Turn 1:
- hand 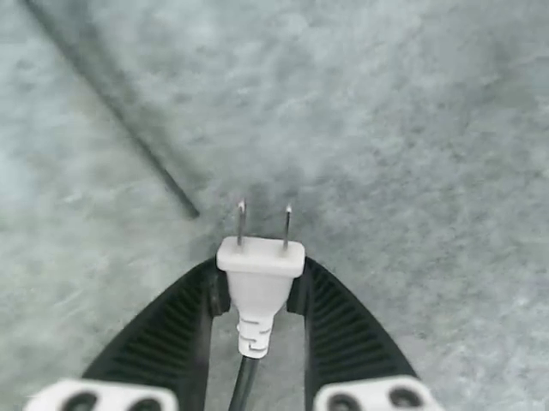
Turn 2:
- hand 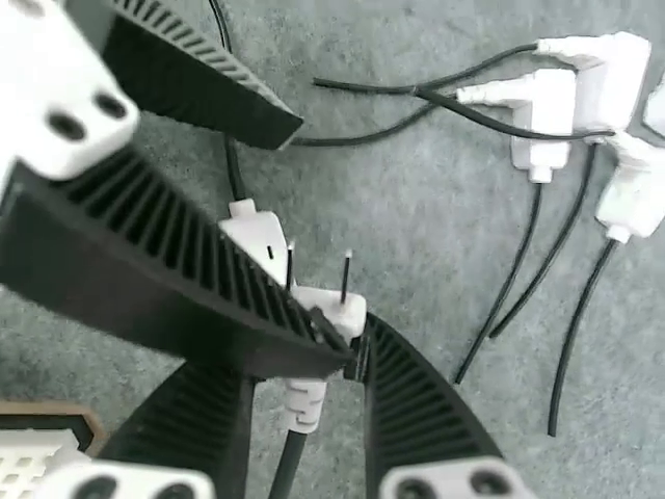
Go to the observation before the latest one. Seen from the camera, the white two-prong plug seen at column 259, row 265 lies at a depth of 0.107 meters.
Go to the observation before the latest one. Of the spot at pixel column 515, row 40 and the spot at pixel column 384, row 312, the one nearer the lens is the spot at pixel column 515, row 40.
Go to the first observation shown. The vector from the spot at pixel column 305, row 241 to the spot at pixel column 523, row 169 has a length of 0.073 meters.
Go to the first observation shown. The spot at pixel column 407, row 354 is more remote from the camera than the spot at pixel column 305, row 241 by 0.021 meters.
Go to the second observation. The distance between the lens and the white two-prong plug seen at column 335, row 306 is 0.110 meters.
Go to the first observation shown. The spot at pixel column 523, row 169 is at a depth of 0.123 meters.
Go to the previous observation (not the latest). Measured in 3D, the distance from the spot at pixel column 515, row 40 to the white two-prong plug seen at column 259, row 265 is 0.096 meters.
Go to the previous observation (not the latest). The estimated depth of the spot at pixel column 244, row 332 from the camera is 0.120 meters.
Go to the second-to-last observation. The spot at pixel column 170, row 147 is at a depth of 0.109 meters.
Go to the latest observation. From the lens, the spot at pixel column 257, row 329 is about 0.080 meters away.
